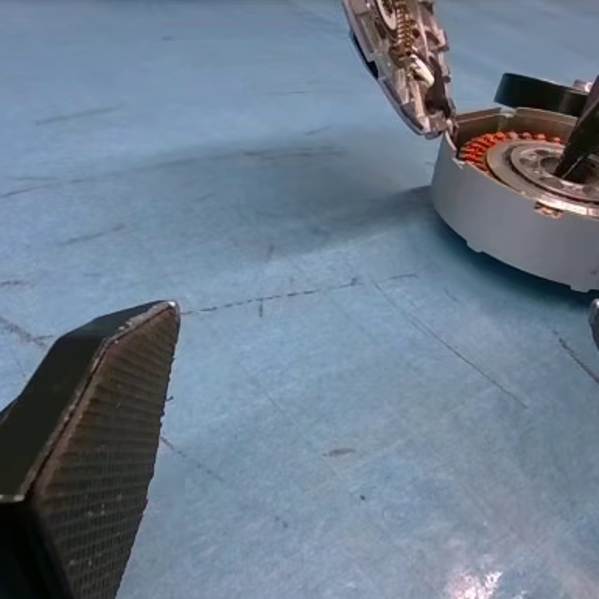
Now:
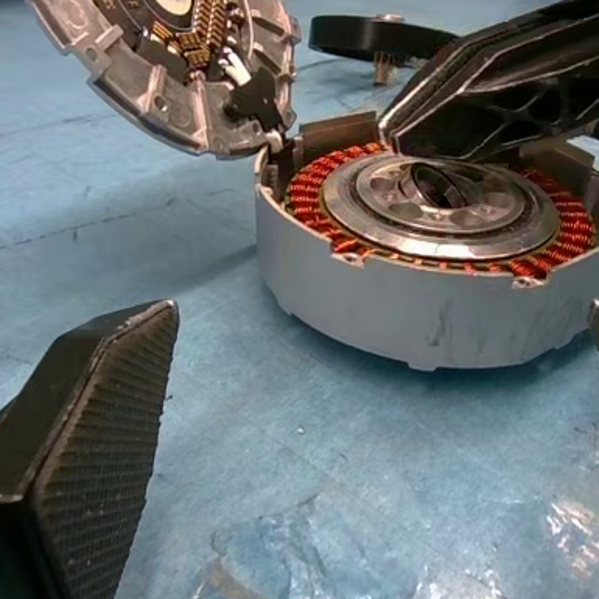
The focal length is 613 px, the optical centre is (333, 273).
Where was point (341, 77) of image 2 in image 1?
hidden
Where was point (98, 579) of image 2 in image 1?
on the gripper
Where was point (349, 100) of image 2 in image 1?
hidden
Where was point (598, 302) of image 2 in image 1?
on the gripper
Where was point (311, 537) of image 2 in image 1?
out of view
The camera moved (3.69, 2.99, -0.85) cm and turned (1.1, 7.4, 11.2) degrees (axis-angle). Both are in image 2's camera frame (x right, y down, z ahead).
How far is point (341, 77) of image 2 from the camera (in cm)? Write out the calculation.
In image 1: hidden, so can't triangulate
Estimated depth ≈ 34.7 cm
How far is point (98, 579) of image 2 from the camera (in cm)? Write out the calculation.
In image 1: it moves with the camera, so can't triangulate
Estimated depth ≈ 7.2 cm
